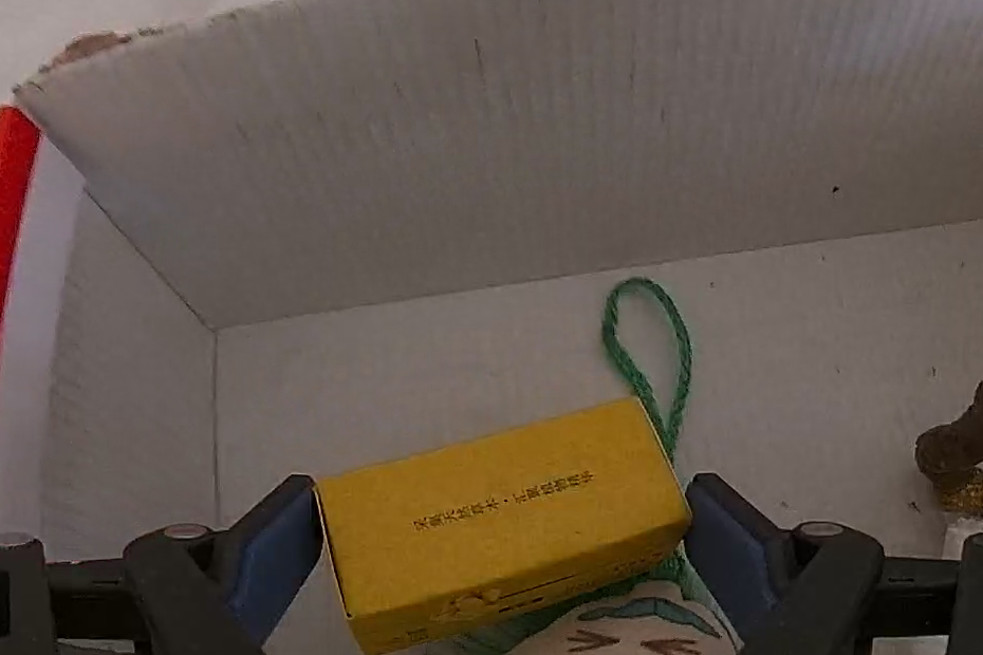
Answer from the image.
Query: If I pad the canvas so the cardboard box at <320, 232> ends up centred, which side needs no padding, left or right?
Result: Right.
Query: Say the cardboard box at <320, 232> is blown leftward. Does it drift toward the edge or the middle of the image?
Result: The edge.
